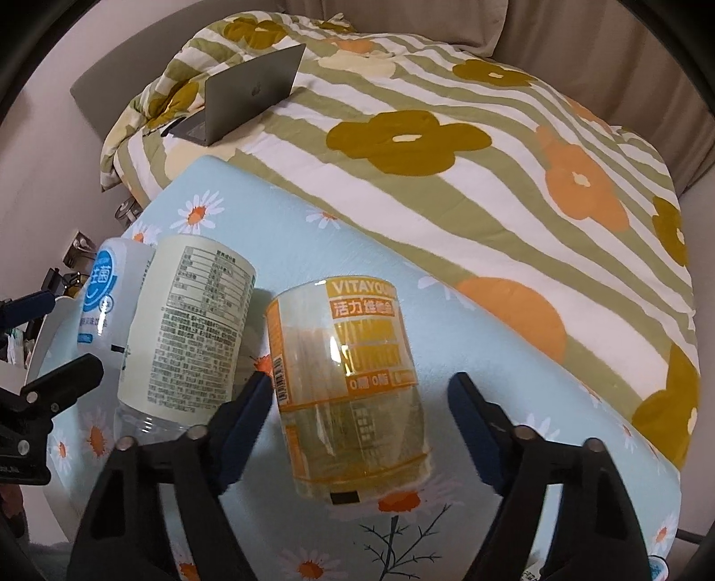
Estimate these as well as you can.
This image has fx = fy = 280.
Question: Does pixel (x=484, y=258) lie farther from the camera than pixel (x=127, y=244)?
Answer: yes

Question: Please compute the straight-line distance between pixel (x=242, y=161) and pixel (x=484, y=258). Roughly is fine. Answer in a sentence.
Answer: They're about 19 in apart.

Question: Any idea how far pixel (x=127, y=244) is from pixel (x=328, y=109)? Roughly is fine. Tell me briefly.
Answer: About 23 in apart.

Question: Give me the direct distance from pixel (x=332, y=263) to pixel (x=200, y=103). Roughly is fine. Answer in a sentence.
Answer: The distance is about 36 in.

